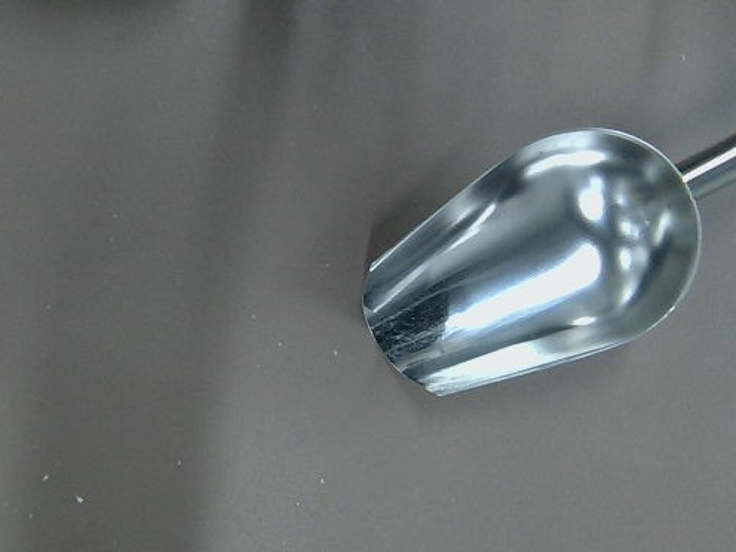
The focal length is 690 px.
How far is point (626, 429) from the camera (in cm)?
33.7
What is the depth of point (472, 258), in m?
0.315
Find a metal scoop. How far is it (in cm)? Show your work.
Position in the image: (561, 255)
Edges: (545, 138), (614, 345)
Apparent size = sqrt((614 - 545)**2 + (345 - 138)**2) = 218 px
True size ~ 9.6 cm
Distance = focal length * true size / apparent size = 690 * 9.6 / 218 = 30.4 cm
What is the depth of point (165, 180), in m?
0.331
